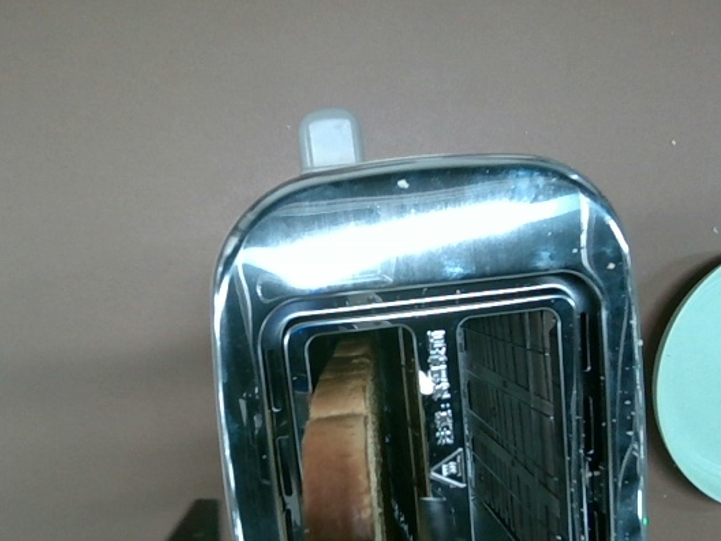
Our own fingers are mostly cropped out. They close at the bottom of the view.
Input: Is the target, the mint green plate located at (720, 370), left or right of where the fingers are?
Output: right
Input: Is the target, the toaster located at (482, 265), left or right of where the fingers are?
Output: right
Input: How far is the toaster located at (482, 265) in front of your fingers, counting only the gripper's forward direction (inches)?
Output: about 0.7 inches
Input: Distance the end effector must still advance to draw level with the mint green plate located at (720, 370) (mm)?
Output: about 219 millimeters
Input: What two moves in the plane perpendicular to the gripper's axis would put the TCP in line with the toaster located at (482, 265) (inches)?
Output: 2.1 inches right and 3.1 inches up
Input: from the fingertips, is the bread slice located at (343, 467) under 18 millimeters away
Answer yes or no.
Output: no
